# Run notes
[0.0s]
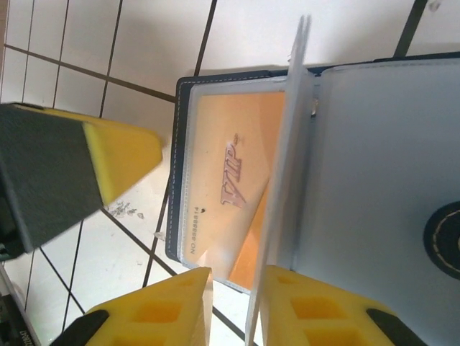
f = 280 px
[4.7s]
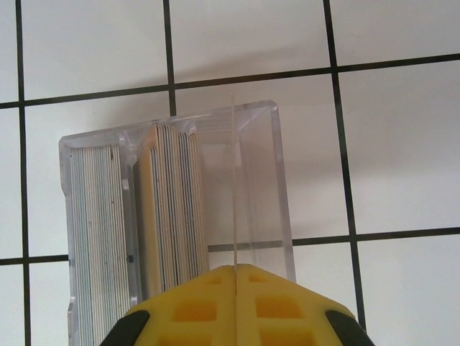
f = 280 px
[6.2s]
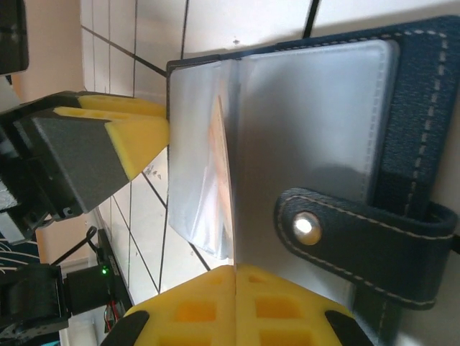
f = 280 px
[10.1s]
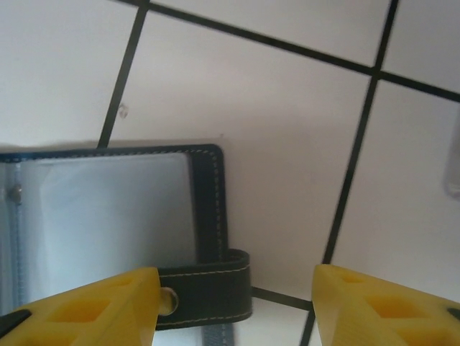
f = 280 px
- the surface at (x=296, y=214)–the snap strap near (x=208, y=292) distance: 2 inches.
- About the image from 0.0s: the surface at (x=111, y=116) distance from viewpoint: 9 inches.
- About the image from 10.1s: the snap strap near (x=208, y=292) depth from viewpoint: 4 inches.
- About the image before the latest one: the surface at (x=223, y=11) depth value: 5 inches.
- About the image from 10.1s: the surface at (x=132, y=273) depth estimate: 3 inches.
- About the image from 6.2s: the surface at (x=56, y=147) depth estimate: 6 inches.
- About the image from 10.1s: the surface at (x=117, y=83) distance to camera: 4 inches.
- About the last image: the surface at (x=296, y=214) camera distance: 5 inches.
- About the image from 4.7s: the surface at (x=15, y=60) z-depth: 7 inches.
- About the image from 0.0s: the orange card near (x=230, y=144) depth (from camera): 5 inches.
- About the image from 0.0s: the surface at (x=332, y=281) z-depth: 4 inches.
